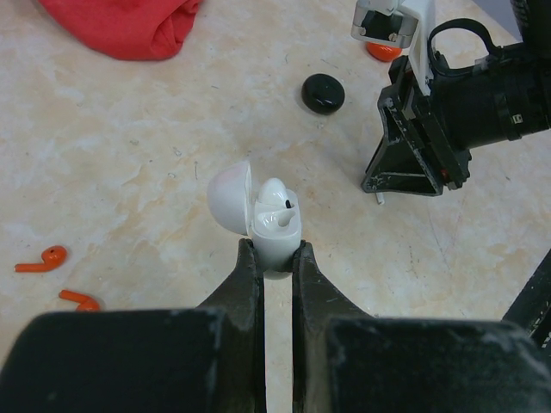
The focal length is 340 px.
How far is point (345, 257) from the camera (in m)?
0.306
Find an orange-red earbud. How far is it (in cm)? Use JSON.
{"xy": [54, 255], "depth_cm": 23.8}
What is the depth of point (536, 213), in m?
0.396
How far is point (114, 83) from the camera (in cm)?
32.3
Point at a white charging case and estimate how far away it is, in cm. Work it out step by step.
Position in the image: (267, 217)
Opposite edges: (221, 171), (296, 250)
Size in the image = sqrt((296 - 221)^2 + (250 - 171)^2) = 109 px
Real size: about 4.3 cm
Distance from the camera = focal length * real size / size in the image = 340 * 4.3 / 109 = 13.4 cm
